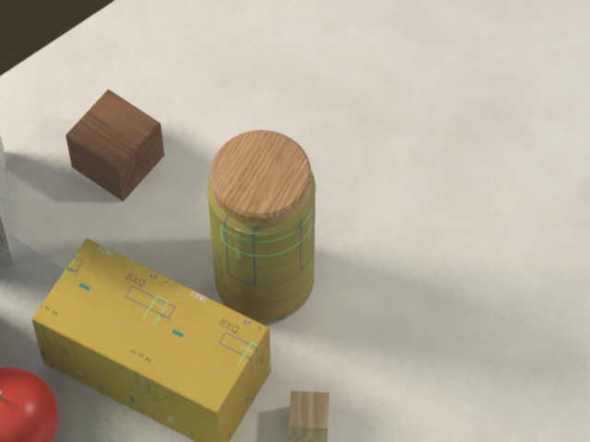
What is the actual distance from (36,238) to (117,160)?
81mm

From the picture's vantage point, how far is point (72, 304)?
50.71 inches

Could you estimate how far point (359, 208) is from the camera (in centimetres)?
140.1

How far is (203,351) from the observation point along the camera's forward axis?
127.2cm

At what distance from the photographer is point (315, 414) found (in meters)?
1.30

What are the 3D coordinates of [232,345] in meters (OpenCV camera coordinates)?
(-0.039, 0.078, 1.274)

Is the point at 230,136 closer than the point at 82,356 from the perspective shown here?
No

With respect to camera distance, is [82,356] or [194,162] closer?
[82,356]

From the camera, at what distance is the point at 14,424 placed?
1.26 metres

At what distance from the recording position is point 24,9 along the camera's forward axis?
2066mm

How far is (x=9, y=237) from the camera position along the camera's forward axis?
4.507 feet

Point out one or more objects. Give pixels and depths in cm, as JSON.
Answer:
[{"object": "box", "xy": [153, 344], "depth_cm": 127.5}, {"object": "cube", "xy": [309, 416], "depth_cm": 130.1}]

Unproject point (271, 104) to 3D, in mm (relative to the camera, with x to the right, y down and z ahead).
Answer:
(-17, -83, 1441)

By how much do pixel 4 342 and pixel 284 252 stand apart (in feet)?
0.70

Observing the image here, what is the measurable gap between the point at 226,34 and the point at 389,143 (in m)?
0.15

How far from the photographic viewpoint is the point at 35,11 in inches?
82.00

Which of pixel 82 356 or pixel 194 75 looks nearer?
pixel 82 356

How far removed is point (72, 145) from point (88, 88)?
0.08 m
